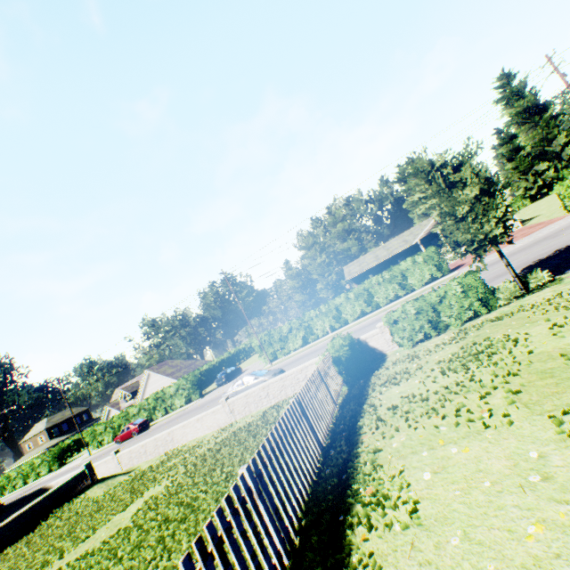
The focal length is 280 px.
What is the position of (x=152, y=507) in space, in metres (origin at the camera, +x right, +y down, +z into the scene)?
(-3.82, 6.43, 8.24)

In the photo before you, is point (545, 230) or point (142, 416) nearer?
point (545, 230)

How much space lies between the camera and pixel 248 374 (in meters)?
20.2

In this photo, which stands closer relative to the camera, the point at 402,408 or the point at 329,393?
the point at 402,408

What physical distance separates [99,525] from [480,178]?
684 inches

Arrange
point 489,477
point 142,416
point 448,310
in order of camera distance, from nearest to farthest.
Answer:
point 489,477 → point 448,310 → point 142,416

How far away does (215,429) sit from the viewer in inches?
669

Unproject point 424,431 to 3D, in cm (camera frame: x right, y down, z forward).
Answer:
(228, 240, 467)

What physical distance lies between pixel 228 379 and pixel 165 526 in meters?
32.2

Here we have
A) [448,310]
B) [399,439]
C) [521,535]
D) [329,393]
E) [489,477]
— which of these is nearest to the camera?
[521,535]

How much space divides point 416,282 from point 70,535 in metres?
28.3

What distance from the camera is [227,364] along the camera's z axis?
2282 inches

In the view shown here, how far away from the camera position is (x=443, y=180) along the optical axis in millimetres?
11461

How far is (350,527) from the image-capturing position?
139 inches

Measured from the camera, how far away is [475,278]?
459 inches

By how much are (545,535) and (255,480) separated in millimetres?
2958

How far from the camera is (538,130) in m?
62.2

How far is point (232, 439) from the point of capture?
1173 centimetres

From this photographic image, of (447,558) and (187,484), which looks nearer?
(447,558)

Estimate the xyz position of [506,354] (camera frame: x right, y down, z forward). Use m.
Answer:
(4.63, 1.44, 5.96)

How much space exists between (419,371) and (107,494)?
16.3m

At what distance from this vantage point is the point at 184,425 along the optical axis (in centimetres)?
1767

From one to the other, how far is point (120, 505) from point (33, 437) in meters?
81.7
